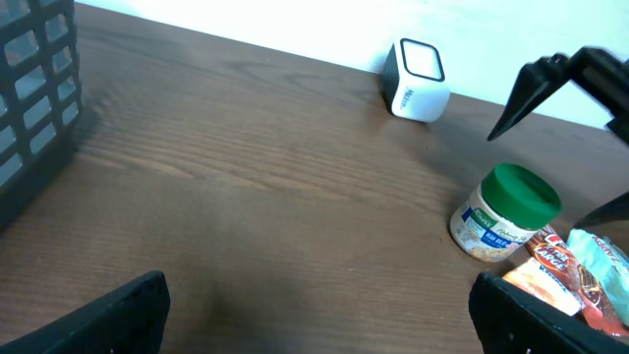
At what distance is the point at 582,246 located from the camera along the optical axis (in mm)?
344

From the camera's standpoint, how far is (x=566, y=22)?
1.883 feet

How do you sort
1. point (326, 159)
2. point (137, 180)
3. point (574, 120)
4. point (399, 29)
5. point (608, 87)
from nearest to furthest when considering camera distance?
point (608, 87) → point (137, 180) → point (326, 159) → point (399, 29) → point (574, 120)

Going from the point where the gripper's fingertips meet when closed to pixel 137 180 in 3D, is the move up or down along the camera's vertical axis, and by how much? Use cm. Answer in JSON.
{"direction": "up", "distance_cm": 3.1}

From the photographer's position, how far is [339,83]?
1.785ft

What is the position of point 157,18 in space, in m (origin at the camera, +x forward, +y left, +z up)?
(0.532, 0.268, 0.268)

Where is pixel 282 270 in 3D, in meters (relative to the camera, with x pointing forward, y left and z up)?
(0.259, 0.028, -0.075)

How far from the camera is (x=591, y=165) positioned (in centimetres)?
57.6

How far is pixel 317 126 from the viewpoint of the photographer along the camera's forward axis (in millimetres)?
426

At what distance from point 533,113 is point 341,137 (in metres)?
0.527

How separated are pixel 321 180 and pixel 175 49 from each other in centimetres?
31.9

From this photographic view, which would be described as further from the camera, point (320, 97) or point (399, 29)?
point (399, 29)

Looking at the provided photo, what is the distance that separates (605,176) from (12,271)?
0.797 metres

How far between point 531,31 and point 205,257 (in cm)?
67.4

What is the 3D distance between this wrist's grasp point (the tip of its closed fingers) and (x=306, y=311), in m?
0.159

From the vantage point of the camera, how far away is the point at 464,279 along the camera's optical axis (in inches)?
11.90

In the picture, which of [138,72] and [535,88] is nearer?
[535,88]

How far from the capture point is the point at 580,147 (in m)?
0.629

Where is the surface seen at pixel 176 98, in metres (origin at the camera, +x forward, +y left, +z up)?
(0.387, 0.172, 0.096)

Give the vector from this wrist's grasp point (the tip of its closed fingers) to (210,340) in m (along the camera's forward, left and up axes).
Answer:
(0.112, 0.069, -0.073)

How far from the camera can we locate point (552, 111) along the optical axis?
704 millimetres

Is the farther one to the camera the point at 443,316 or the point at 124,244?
the point at 443,316

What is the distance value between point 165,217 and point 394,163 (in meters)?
0.275

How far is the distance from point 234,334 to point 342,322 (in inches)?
3.13

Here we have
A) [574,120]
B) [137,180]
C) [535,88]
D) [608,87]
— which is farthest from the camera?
[574,120]

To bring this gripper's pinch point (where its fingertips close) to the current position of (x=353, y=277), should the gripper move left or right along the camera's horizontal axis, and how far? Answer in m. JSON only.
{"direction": "right", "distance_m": 0.032}

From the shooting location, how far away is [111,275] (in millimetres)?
220
